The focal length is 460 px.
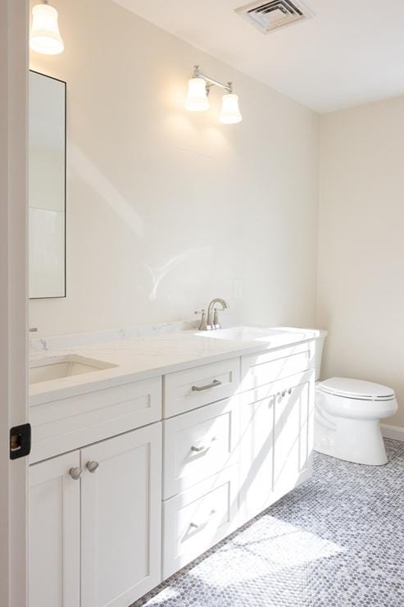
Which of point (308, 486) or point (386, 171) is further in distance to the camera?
point (386, 171)

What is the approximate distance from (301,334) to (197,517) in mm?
1011

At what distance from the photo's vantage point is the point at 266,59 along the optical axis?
263 centimetres

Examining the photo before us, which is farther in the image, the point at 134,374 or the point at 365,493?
the point at 365,493

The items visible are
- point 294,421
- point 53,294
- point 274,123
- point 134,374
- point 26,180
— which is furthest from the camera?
point 274,123

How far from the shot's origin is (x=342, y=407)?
2.85 m

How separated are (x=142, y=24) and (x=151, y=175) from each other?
2.27 feet

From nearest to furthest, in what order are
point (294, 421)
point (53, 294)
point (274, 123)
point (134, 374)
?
point (134, 374)
point (53, 294)
point (294, 421)
point (274, 123)

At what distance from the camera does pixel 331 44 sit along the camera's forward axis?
2.46 metres

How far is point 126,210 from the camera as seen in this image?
7.06 ft

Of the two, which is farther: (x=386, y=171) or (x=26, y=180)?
(x=386, y=171)

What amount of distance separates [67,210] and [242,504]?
1.44 m

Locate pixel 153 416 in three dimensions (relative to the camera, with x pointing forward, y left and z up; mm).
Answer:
(1538, 160, -373)

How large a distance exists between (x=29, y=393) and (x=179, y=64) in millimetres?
1906

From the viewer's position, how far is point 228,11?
214 cm

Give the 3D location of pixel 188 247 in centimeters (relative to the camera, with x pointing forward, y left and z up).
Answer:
(249, 7, 30)

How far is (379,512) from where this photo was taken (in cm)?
229

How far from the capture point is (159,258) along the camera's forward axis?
232cm

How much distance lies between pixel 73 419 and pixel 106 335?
788 mm

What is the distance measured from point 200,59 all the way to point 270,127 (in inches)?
28.4

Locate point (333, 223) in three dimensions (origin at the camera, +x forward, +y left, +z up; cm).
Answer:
(354, -101, 61)

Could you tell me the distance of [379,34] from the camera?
2.35 meters

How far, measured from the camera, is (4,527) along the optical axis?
2.59 ft
